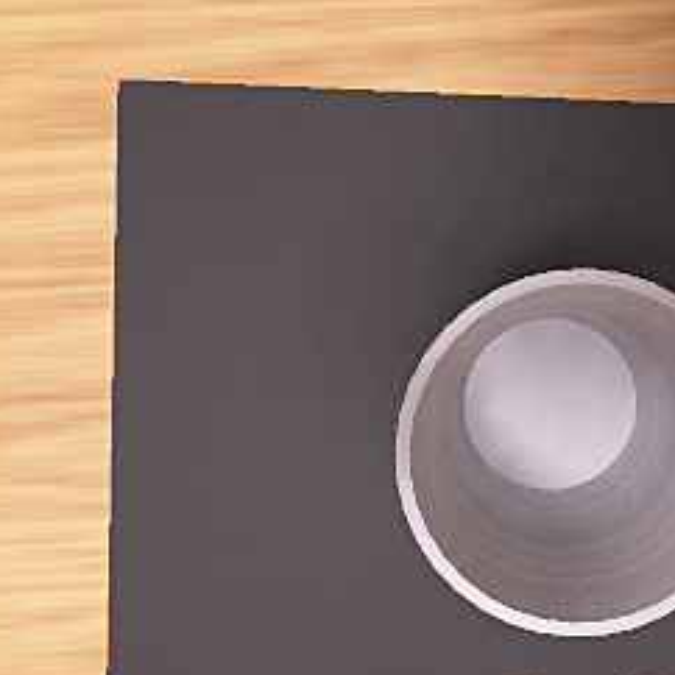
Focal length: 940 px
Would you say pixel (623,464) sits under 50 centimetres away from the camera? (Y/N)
Y

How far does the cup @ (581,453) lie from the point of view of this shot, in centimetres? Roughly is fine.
about 27 centimetres

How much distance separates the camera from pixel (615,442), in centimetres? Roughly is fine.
about 27 centimetres

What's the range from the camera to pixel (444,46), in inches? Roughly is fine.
about 11 inches

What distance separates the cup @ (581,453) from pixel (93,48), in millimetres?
about 186 millimetres

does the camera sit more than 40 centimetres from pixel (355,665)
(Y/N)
N

